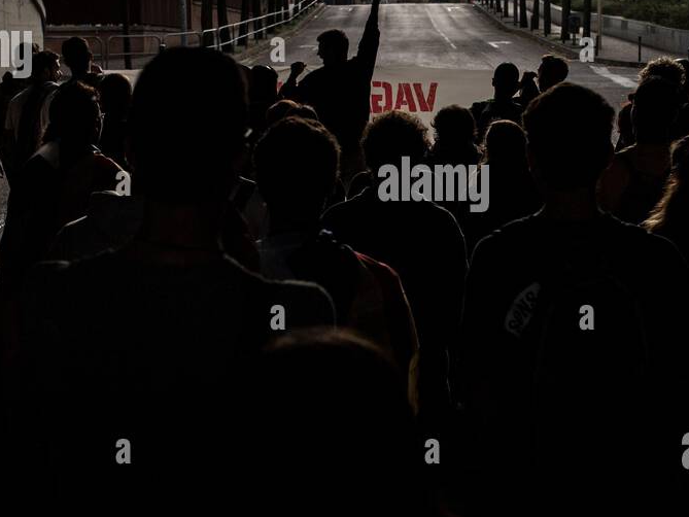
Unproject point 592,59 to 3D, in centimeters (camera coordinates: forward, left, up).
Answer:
(4479, -862, 693)

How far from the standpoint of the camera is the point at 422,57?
5052cm

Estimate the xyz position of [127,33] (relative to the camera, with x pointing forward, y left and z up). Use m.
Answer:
(41.78, 6.86, 7.13)

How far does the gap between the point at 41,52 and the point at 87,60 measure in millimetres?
901

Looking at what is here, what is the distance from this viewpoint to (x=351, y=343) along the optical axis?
5.93 feet

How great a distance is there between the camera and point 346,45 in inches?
266

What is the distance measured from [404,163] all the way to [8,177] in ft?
11.5

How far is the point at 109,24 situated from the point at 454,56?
13.2m

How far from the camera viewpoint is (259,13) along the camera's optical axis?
74809 millimetres

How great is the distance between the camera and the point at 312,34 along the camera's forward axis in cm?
6599

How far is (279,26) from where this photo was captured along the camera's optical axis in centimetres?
7086

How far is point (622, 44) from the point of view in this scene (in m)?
55.1

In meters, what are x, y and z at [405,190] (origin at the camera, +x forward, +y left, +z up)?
(4.42, -0.21, 0.23)

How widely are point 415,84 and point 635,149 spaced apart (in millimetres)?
5919

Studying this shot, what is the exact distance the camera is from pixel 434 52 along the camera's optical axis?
5337 centimetres

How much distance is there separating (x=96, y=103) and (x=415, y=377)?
280 centimetres

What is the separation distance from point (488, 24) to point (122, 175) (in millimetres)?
74346

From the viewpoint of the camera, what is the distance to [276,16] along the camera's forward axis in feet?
231
